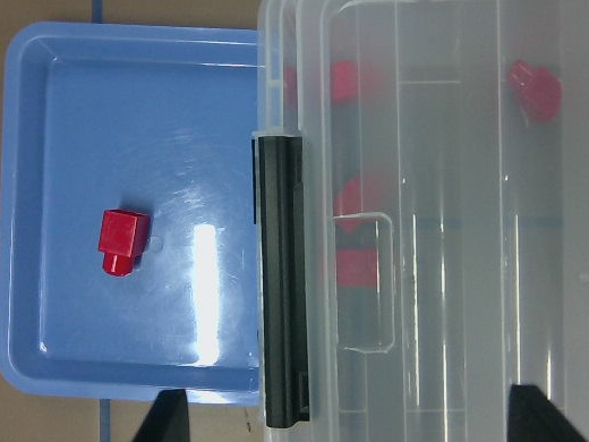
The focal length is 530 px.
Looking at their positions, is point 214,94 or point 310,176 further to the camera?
point 214,94

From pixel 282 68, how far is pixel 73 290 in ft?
1.021

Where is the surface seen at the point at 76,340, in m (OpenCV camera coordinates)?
(-0.204, 0.112, 0.498)

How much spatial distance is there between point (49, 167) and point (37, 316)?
5.50 inches

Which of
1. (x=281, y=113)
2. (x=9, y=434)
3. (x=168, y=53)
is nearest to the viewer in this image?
(x=281, y=113)

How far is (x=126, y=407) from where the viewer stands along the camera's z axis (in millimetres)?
500

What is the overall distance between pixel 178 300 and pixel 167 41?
0.768 ft

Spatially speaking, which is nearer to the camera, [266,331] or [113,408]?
[266,331]

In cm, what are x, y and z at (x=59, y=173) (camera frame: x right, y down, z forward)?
(-21.8, -4.4, 49.1)

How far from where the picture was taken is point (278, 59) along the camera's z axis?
0.315 meters

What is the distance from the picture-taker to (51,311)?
1.632 feet

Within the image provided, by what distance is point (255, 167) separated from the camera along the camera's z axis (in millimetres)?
317

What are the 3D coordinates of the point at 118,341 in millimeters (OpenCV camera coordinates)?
(-165, 113, 497)

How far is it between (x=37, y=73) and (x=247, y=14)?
0.197 m

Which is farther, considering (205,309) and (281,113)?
(205,309)

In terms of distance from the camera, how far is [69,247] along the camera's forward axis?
49.4 cm

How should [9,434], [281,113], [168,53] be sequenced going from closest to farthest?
[281,113] → [168,53] → [9,434]

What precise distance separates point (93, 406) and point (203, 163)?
25.0cm

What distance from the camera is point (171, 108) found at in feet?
1.588

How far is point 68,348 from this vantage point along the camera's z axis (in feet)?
1.637

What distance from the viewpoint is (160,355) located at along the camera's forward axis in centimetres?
49.6

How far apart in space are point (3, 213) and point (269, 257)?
0.289m

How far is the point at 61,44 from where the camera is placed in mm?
467
